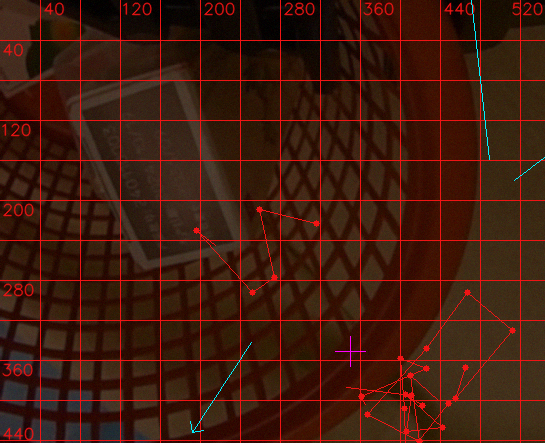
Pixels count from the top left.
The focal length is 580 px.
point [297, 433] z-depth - 12.7 centimetres
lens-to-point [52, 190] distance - 20.8 centimetres
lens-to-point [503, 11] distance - 7.5 centimetres
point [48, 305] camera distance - 18.2 centimetres
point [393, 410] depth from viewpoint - 37.4 centimetres
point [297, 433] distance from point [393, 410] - 27.1 centimetres
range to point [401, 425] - 37.7 centimetres
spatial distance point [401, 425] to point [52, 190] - 28.2 centimetres
